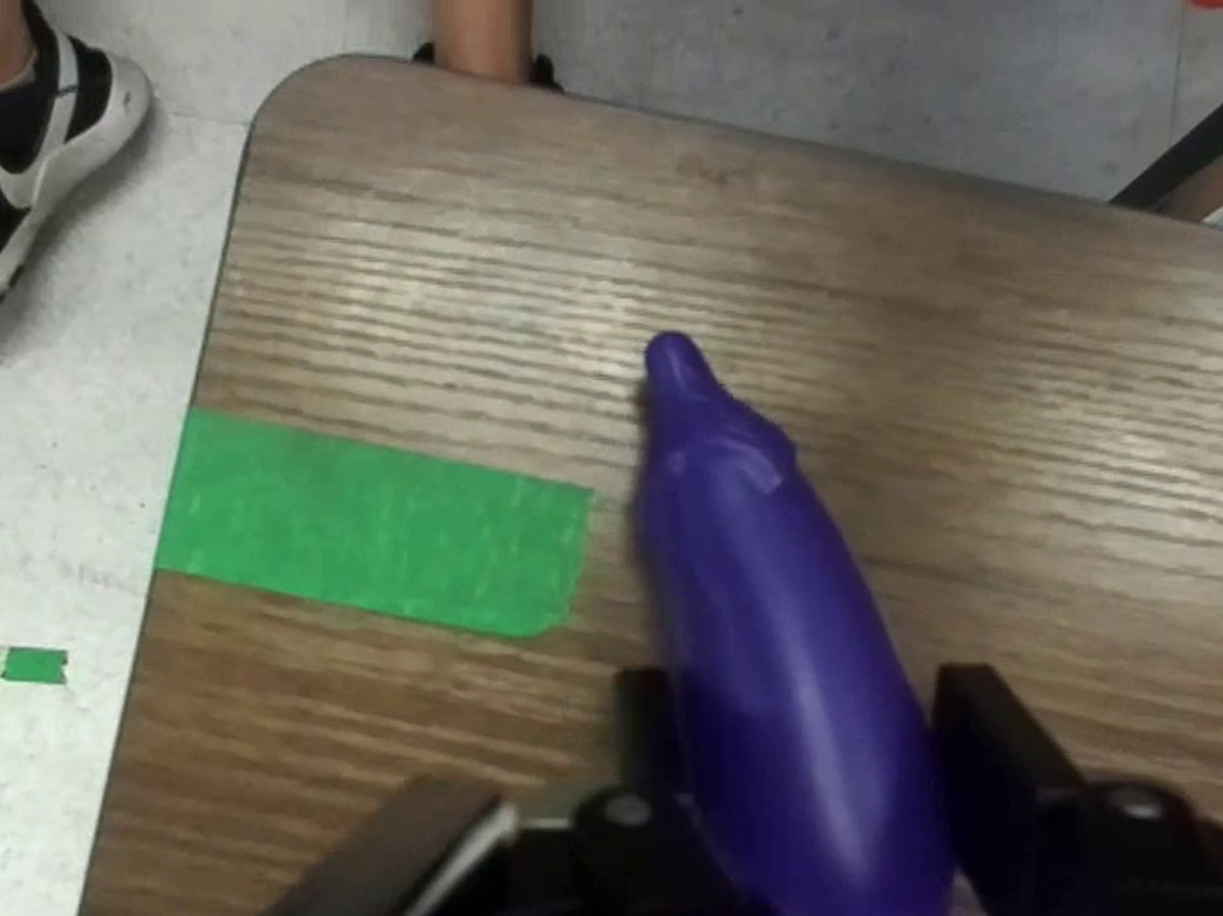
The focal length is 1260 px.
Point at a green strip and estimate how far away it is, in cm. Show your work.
Pixel: (394, 533)
Opposite edges: (172, 487), (580, 571)
Apparent size = √((580 - 172)² + (571 - 487)²) = 417 px
True size ≈ 6.3 cm
Distance = focal length · true size / apparent size = 1260 · 6.3 / 417 = 19.0 cm
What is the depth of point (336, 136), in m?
0.192
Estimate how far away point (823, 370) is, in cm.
19.2
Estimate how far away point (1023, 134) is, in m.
0.882
